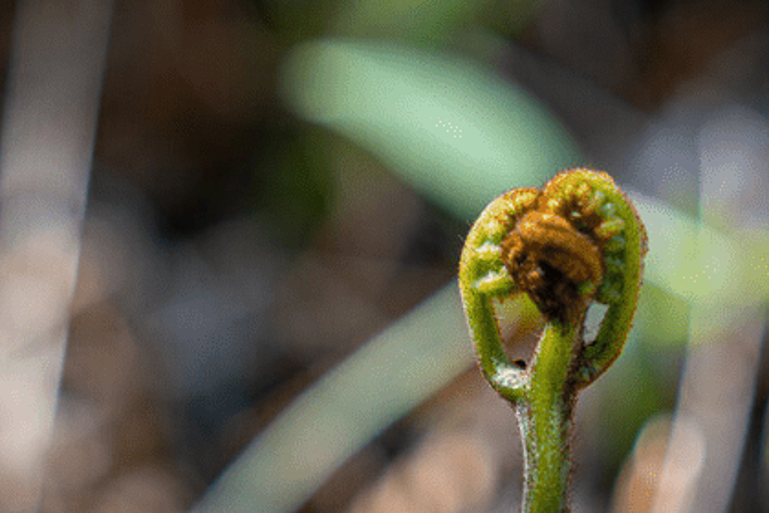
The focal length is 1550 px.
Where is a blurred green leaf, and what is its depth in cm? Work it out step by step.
Position in the image: (429, 118)
Edges: (286, 65), (561, 169)
Apparent size = sqrt((561 - 286)^2 + (169 - 65)^2) = 294 px
Actual size ≈ 4.8 cm
Distance from the camera = focal length * actual size / apparent size = 1550 * 4.8 / 294 = 25.3 cm
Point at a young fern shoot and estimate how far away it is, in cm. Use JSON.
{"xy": [541, 389], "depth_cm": 12.3}
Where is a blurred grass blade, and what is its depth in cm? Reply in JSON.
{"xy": [321, 435], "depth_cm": 22.9}
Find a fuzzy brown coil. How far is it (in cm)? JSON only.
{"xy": [552, 264], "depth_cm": 12.0}
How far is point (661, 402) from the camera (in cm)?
21.2
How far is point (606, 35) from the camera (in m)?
0.302
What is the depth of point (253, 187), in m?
0.287
